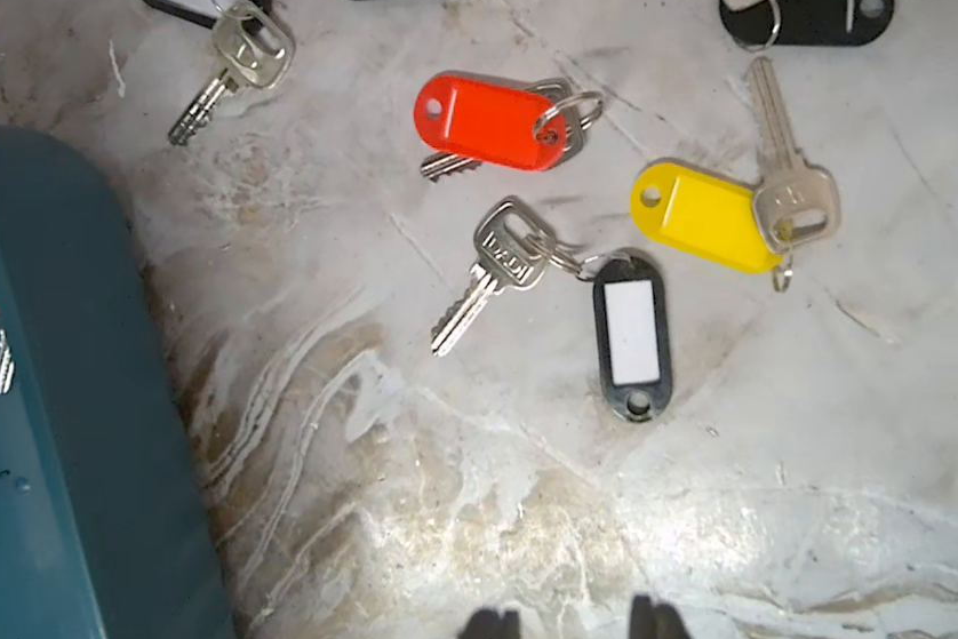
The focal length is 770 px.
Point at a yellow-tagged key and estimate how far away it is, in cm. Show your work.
Location: (687, 205)
Endpoints: (632, 190), (761, 235)
Size in the image = √((761 − 632)² + (235 − 190)²) = 137 px
Real size ≈ 4.0 cm
Distance from the camera = focal length × real size / size in the image = 770 × 4.0 / 137 = 22.5 cm
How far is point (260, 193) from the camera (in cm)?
25.4
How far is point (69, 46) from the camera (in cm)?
26.0
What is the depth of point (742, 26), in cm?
22.4
